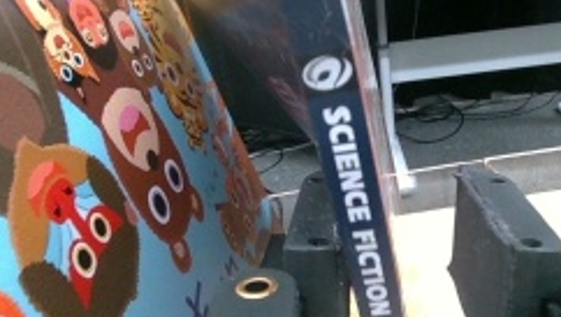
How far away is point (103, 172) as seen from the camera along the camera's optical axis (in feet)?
0.417

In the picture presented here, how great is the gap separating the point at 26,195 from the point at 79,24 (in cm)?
5.8

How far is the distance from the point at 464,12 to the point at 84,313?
1.896 metres

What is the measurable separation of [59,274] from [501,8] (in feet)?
6.342

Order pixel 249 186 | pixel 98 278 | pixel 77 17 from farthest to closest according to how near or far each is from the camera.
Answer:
pixel 249 186, pixel 77 17, pixel 98 278

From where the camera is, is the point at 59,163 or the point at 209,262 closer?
the point at 59,163

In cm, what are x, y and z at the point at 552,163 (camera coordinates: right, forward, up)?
(15.4, 26.5, -0.2)

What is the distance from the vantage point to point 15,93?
0.352 feet

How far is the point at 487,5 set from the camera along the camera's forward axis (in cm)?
174.9

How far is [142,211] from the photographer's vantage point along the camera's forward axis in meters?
0.139

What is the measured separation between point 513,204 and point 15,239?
3.44 inches

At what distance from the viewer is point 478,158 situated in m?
1.707

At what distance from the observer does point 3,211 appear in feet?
0.307

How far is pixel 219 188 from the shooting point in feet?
0.669

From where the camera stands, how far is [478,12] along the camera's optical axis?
1764mm

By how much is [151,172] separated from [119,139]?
0.015m

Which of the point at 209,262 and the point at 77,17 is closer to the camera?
the point at 77,17

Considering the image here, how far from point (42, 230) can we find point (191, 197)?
74mm

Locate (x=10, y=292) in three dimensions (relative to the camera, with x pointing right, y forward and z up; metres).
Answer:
(-0.044, 0.089, -0.022)

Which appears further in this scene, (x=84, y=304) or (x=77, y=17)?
(x=77, y=17)

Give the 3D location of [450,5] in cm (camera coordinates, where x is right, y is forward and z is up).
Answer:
(61.5, 176.5, 55.2)

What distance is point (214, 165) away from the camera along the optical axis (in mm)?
207

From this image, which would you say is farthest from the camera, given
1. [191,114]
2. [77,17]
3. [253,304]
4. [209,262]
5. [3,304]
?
[191,114]
